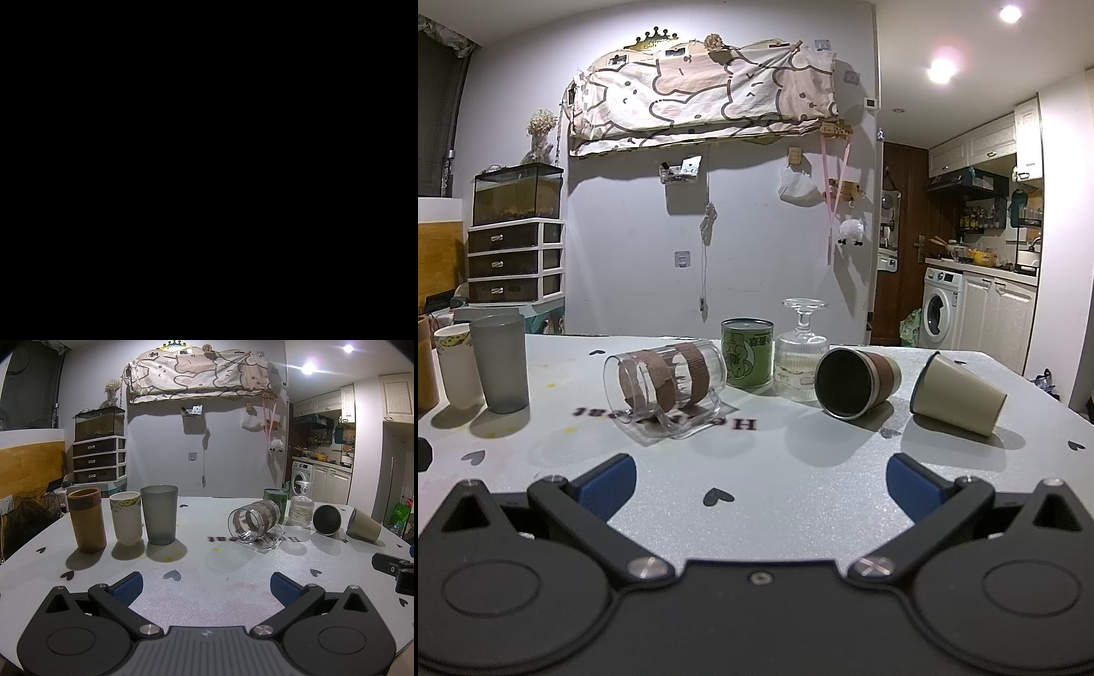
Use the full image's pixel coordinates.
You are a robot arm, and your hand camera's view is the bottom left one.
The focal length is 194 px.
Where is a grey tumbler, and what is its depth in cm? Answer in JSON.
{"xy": [160, 514], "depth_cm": 35.3}
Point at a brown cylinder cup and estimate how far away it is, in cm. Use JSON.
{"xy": [87, 520], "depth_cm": 30.5}
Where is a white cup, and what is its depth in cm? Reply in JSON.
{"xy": [127, 517], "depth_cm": 34.0}
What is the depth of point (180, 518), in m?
0.51
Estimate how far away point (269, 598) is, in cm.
24.5
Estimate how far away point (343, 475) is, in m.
1.71
